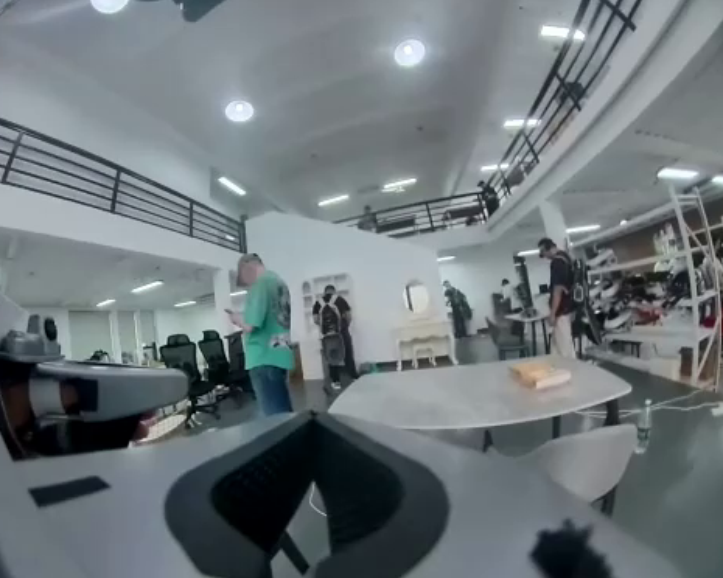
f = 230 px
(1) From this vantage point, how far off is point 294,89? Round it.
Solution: The camera is 3.4 m from point 294,89.
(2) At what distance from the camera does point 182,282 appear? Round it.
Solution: Looks like 4.3 m.
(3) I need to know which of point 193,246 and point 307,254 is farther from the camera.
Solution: Point 307,254 is further away.
